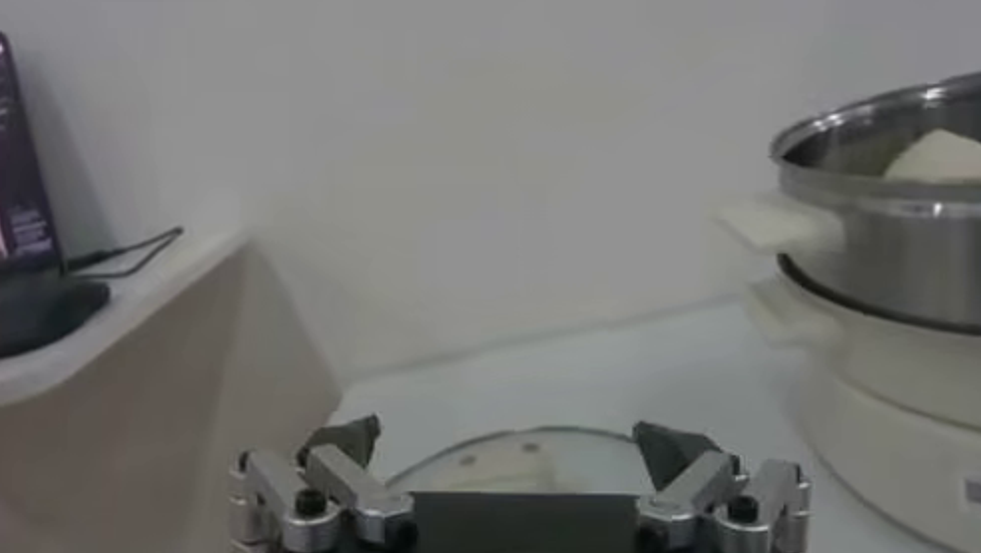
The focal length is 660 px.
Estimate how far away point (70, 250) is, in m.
0.756
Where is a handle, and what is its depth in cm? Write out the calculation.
Position in the image: (780, 224)
Endpoints: (720, 222), (840, 222)
Span in the image = 840 - 720 = 120 px
True span: about 6.8 cm
Distance from the camera = focal length * true span / span in the image = 660 * 6.8 / 120 = 37.4 cm
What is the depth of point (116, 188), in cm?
73.0
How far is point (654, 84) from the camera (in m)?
0.663
